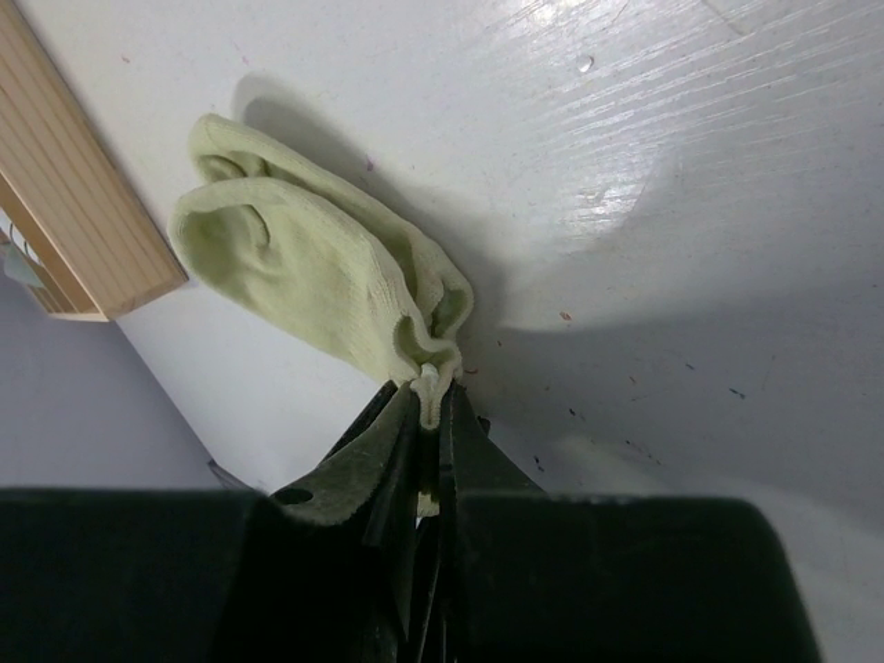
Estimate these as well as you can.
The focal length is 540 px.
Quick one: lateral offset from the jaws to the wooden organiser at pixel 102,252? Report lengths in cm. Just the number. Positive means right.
-18.9
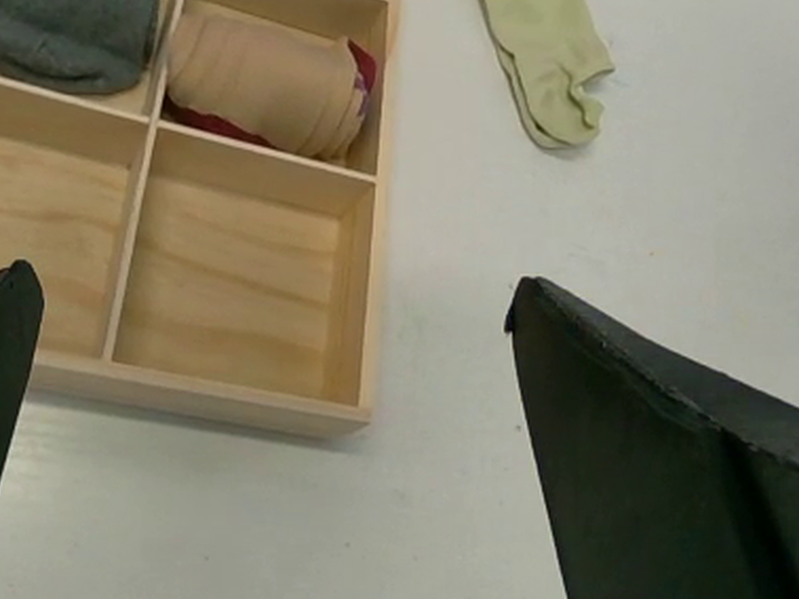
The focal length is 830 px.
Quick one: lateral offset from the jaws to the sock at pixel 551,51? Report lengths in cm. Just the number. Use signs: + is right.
15.5
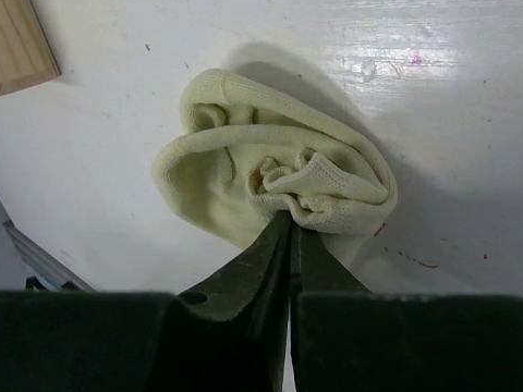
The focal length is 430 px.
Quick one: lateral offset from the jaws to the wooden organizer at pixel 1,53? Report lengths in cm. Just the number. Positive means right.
-16.0
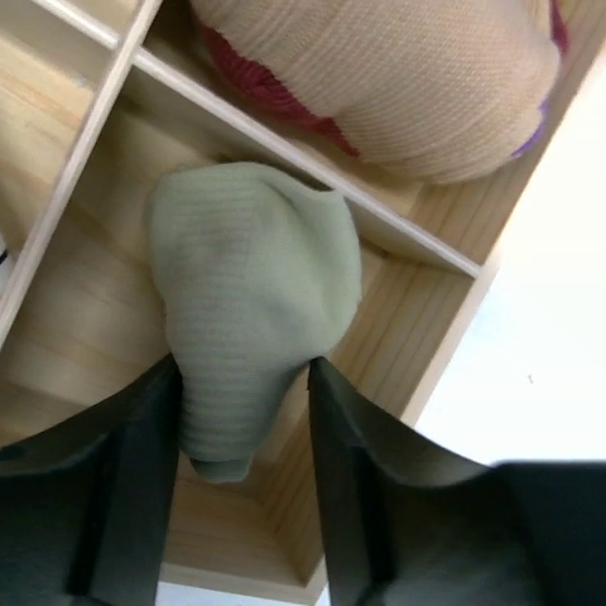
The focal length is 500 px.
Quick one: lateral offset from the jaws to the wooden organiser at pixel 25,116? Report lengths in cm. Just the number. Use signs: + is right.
-5.9
